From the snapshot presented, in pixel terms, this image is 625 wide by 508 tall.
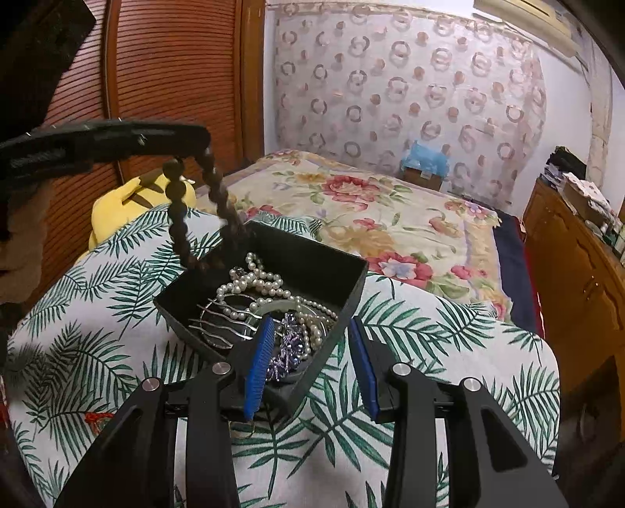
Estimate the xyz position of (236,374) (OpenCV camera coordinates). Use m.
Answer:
(-0.027, 0.040, 0.077)

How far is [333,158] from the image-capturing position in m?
1.99

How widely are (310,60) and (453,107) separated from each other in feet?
3.96

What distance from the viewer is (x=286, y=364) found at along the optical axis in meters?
0.18

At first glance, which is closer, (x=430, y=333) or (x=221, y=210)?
(x=221, y=210)

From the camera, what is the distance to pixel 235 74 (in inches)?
35.98

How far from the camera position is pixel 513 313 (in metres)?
0.54

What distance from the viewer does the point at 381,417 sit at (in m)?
0.06

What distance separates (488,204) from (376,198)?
126.2 centimetres

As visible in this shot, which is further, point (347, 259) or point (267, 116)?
point (267, 116)

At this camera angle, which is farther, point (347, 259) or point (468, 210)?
point (468, 210)

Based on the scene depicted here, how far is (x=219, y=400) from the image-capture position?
6.2 cm

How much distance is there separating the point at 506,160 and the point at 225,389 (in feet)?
6.89

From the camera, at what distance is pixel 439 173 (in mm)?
1545

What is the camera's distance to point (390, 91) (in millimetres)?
1426

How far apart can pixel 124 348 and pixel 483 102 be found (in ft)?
7.02

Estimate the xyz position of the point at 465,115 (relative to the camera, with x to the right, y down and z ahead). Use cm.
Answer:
(114.2, -111.0, 126.8)
